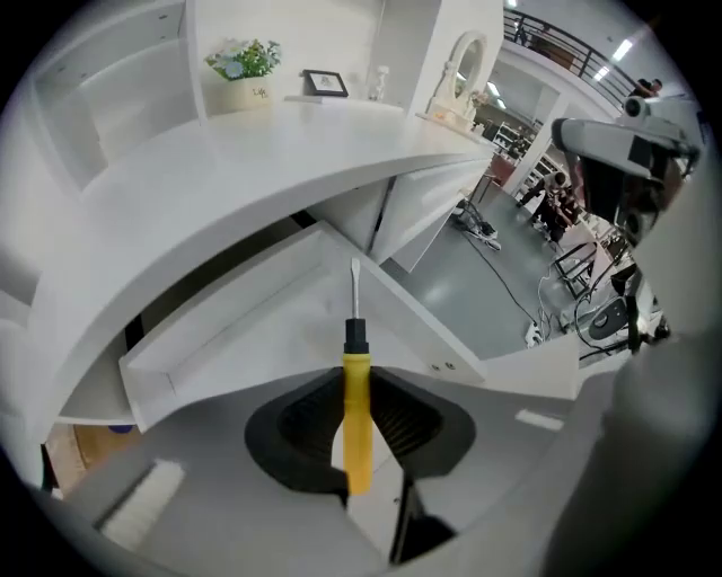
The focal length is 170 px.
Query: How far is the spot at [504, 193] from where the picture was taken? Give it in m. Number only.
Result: 2.329
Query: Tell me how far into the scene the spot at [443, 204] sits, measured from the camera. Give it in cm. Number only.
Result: 29.8
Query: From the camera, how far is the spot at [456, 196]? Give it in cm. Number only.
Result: 33.4
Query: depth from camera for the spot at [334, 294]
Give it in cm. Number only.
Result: 27.3
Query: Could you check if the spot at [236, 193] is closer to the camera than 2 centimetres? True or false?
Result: false
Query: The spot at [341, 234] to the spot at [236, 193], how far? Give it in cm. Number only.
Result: 17.1
